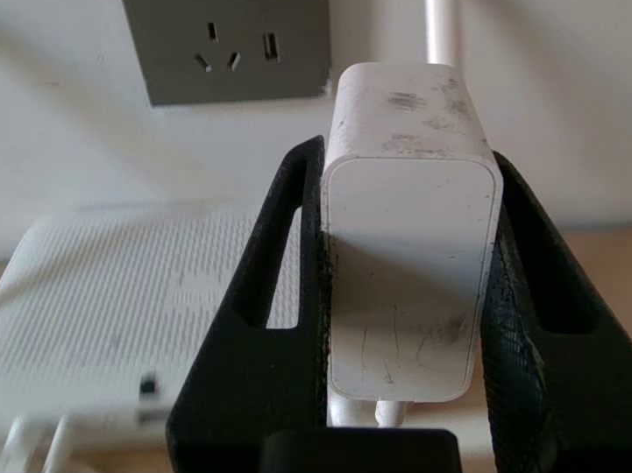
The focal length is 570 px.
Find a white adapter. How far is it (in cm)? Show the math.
Pixel: (410, 171)
Edge pixels: (326, 232), (494, 232)
Span in pixels = 494 - 326 = 168 px
Real span ≈ 2.7 cm
Distance from the camera = focal length · real span / span in pixels = 570 · 2.7 / 168 = 9.2 cm
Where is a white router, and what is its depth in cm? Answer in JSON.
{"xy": [67, 370], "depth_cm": 23.3}
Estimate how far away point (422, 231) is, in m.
0.093
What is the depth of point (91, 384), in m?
0.228
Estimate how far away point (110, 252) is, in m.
0.281
